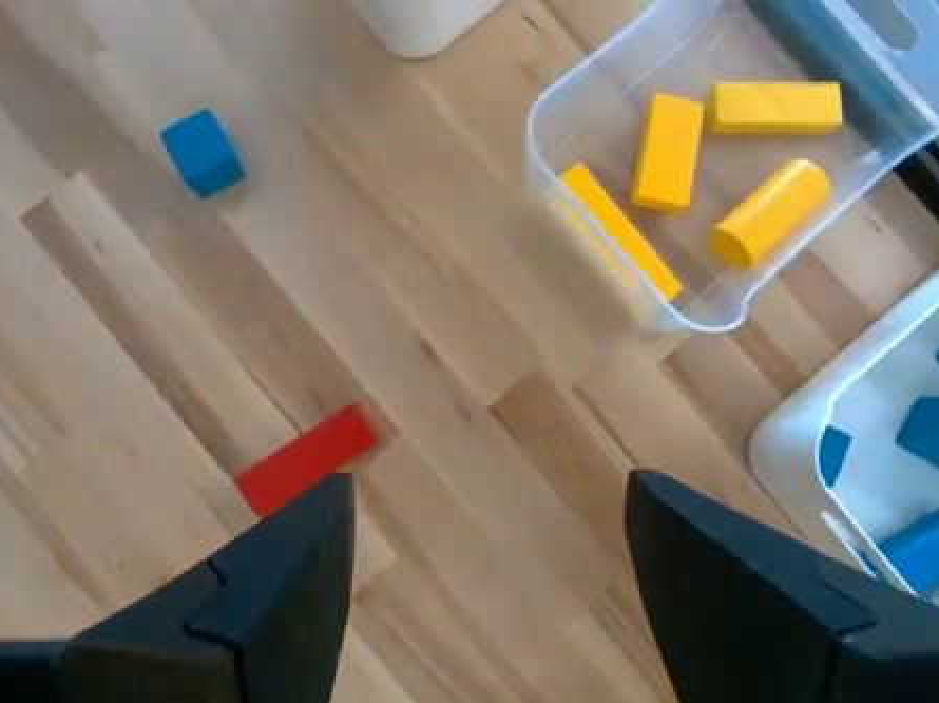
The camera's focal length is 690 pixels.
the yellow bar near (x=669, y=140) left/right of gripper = right
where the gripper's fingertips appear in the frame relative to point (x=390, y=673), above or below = above
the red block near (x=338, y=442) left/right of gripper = left
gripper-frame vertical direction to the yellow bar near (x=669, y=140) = up
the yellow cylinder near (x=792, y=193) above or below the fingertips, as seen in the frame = above
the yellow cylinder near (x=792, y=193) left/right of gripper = right
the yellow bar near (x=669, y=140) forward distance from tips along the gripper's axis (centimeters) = 30.2
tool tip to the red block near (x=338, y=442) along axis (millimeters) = 235
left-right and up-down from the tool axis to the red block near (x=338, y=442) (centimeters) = left 5.9 and down 10.2
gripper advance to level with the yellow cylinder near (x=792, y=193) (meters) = 0.282
